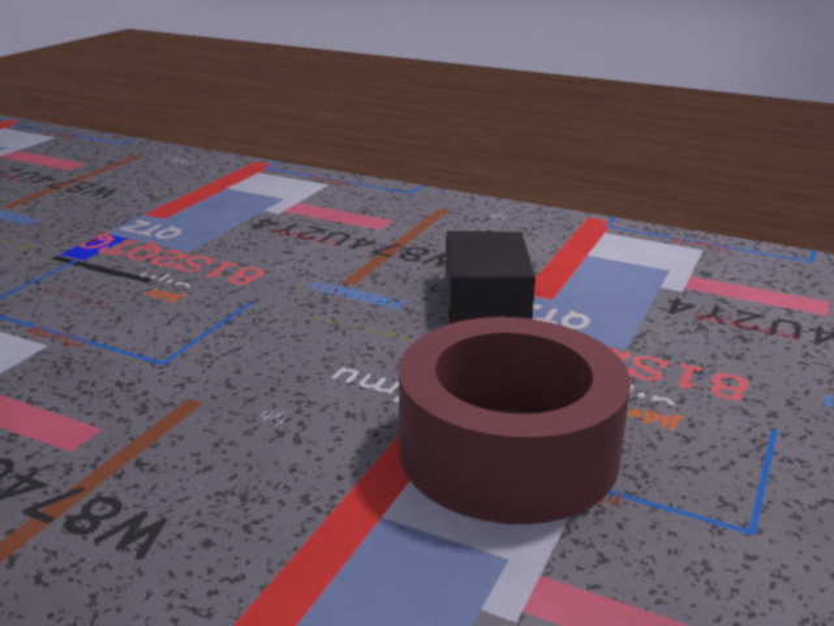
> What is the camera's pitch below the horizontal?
27°
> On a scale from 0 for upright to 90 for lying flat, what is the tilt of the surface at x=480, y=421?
90°
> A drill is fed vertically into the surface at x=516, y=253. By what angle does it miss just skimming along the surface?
90°
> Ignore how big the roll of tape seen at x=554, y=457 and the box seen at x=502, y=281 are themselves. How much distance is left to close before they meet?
77 mm
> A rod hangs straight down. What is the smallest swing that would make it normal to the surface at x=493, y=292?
90°
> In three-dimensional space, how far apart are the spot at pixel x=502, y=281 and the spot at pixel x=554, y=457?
187 mm
